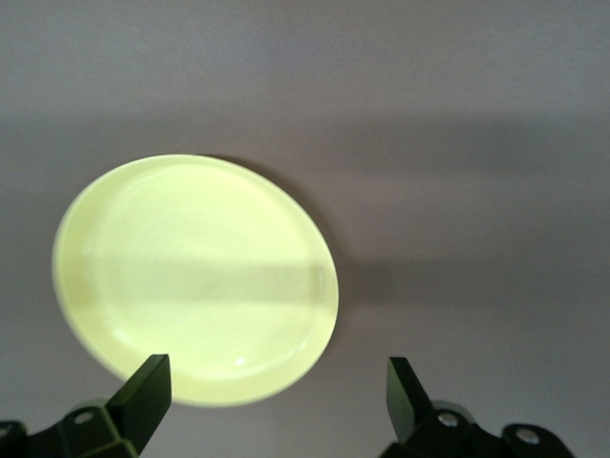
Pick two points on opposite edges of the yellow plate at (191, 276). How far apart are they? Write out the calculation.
Real span ≈ 19.0 cm
Edge pixels: (60, 224), (331, 333)
Apparent span = √((331 - 60)² + (333 - 224)²) = 292 px
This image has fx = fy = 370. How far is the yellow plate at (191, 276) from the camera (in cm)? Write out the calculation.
Depth = focal length · real span / apparent span = 370 · 19.0 / 292 = 24.1 cm
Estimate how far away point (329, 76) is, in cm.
21.0
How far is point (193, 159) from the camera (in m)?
0.22
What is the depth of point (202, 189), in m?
0.23
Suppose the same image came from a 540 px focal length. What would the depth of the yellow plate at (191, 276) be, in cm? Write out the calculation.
Depth = focal length · real span / apparent span = 540 · 19.0 / 292 = 35.1 cm
